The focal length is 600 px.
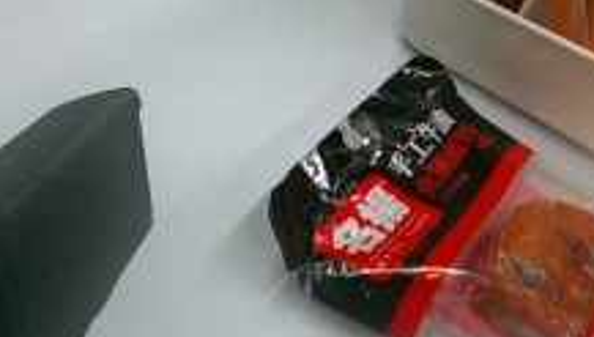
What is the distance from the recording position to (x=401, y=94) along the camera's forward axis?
0.24 meters

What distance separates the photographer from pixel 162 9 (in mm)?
293

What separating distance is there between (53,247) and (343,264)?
0.430 ft

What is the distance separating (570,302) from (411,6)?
14.5cm

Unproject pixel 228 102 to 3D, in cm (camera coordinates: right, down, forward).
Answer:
(-2.8, -2.8, 25.8)

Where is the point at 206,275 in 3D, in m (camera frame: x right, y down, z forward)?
(-0.030, 0.036, 0.206)

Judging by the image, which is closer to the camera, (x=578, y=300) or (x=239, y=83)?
(x=578, y=300)

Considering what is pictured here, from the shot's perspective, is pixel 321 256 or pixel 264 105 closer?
pixel 321 256

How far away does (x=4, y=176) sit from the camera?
72mm

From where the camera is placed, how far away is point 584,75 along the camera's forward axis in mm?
219

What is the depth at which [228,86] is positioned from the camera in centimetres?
26.3

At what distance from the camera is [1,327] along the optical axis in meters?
0.07

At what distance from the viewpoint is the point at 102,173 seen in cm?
8.4

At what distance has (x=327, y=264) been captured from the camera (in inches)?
7.67

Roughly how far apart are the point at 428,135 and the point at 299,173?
0.06 metres

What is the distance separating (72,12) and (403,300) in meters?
0.20

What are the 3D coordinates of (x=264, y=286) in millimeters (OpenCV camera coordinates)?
(-10, 40, 204)

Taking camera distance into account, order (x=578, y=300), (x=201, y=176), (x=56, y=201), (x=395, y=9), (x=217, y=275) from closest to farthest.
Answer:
(x=56, y=201), (x=578, y=300), (x=217, y=275), (x=201, y=176), (x=395, y=9)

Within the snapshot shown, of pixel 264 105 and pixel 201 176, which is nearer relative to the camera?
pixel 201 176

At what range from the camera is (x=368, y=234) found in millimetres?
205

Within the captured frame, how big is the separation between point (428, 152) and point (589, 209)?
0.211 ft

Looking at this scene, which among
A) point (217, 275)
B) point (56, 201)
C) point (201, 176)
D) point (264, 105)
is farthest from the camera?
point (264, 105)

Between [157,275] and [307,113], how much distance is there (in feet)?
0.31
